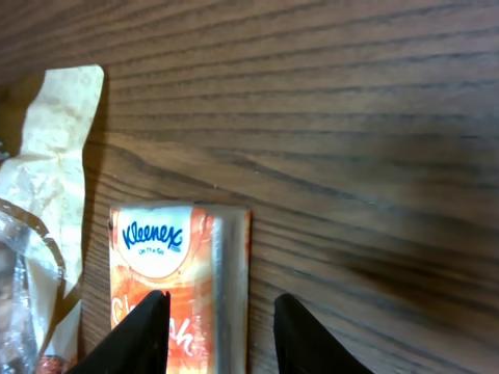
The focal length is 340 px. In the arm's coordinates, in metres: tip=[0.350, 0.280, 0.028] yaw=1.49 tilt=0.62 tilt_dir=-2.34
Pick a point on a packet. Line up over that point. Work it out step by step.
Packet: at (178, 240)
Where the gripper would land: (271, 275)
Error right in the image ≈ -0.022 m
Error up in the image ≈ 0.015 m
Image right, in the arm's axes = (cos(yaw), sin(yaw)) = (cos(1.49), sin(1.49)) = (0.081, 0.997)
Image up, in the arm's axes = (-sin(yaw), cos(yaw)) = (-0.997, 0.081)
Move = error right × image right + error up × image up = -0.022 × (0.081, 0.997) + 0.015 × (-0.997, 0.081) = (-0.017, -0.021) m
Goal = tip + move = (0.350, 0.280) + (-0.017, -0.021) = (0.333, 0.259) m
Distance to move = √((-0.017)² + (-0.021)²) = 0.027 m
Already lined up (within 0.02 m)? 0.027 ≥ 0.02, so no
